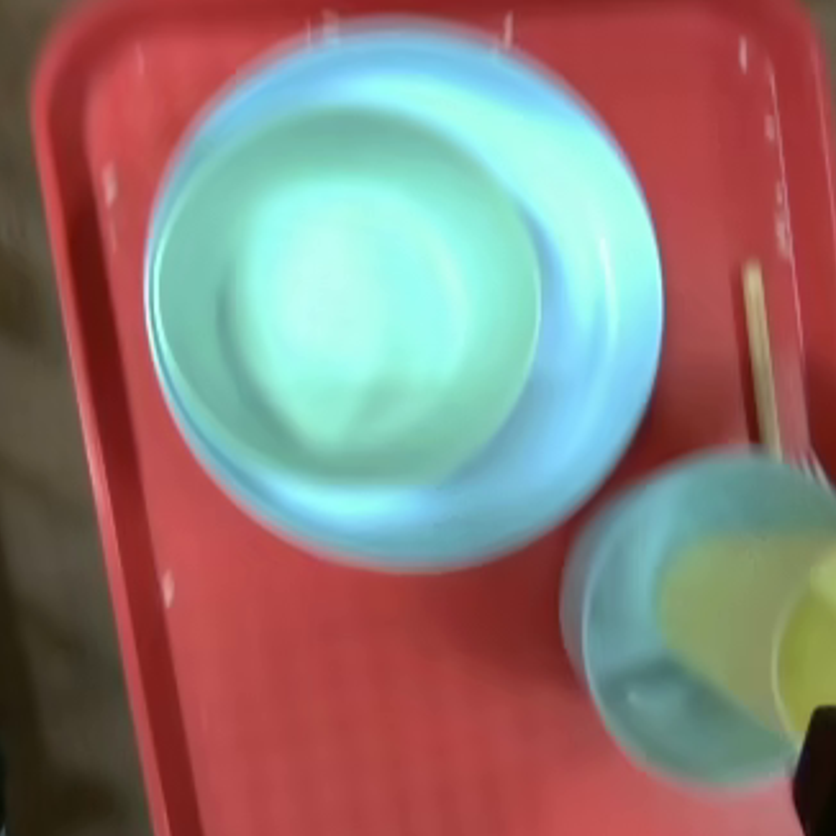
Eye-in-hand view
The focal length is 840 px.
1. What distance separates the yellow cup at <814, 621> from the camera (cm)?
The yellow cup at <814, 621> sits about 25.9 centimeters away.
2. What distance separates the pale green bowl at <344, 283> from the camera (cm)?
The pale green bowl at <344, 283> sits about 30.1 centimeters away.
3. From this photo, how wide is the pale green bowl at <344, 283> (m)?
0.143 meters, roughly.
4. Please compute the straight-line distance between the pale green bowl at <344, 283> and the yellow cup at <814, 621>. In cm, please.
About 19.3 centimeters.
